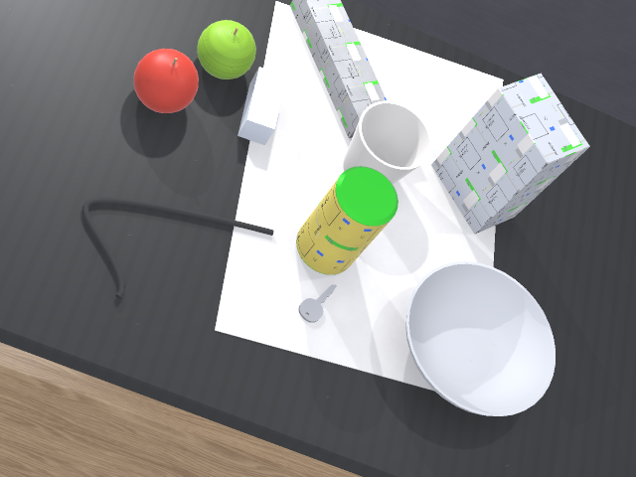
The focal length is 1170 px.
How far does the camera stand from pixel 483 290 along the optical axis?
4.119 feet

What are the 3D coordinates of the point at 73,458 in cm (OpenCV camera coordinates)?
(-37.1, 33.4, 176.1)

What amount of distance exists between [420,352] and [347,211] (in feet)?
0.612

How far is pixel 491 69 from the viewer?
1443 mm

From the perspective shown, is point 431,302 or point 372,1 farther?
point 372,1

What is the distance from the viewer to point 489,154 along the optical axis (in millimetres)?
1251

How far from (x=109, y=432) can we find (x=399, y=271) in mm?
730

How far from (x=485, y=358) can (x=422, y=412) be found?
0.331ft

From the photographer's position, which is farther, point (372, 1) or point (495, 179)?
point (372, 1)

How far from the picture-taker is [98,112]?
3.980ft

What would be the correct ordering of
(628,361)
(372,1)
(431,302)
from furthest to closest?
1. (372,1)
2. (628,361)
3. (431,302)

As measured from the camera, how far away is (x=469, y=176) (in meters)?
1.289

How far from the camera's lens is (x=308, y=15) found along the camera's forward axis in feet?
4.384

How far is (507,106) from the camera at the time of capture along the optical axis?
1.204 metres

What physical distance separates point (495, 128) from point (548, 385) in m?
0.272

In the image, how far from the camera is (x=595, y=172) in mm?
1427

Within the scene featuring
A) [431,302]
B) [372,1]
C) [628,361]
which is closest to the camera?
[431,302]

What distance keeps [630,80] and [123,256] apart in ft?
2.947

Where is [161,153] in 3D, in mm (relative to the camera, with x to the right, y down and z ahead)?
(-164, -89, 1218)

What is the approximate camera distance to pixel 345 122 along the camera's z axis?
1.312 metres

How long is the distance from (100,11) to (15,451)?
2.503ft

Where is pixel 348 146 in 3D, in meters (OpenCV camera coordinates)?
(0.034, -0.103, 1.308)
